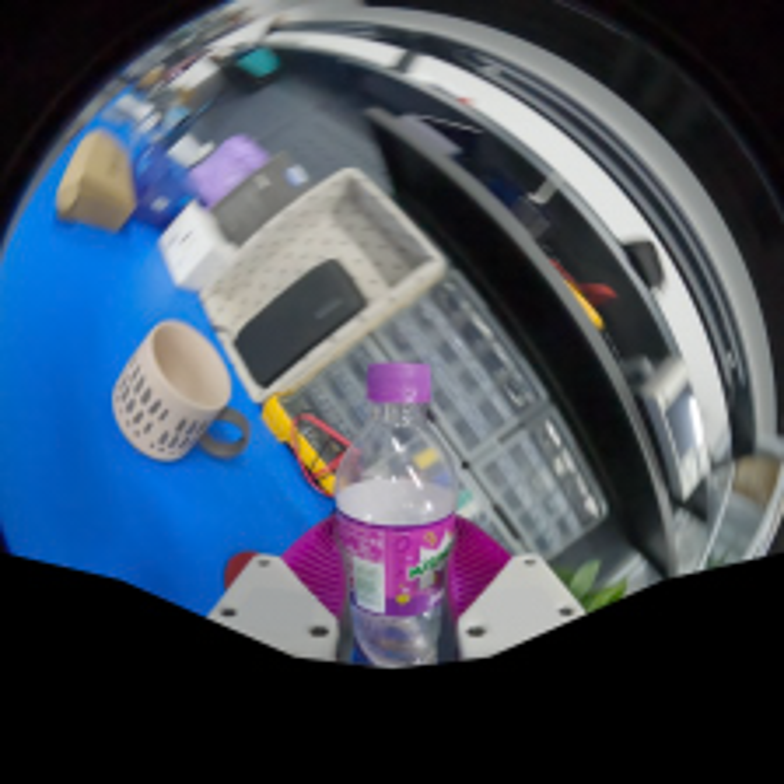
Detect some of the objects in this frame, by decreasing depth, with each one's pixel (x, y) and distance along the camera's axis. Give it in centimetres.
- clear plastic organizer: [337, 393]; 51.8 cm
- white basket: [348, 218]; 48.7 cm
- clear plastic organizer: [481, 383]; 48.5 cm
- clear plastic organizer: [537, 477]; 48.1 cm
- purple box: [239, 159]; 45.0 cm
- yellow multimeter: [274, 414]; 42.5 cm
- black case: [320, 302]; 41.9 cm
- white box: [194, 250]; 38.8 cm
- green plant: [579, 582]; 33.9 cm
- beige mug: [173, 383]; 25.1 cm

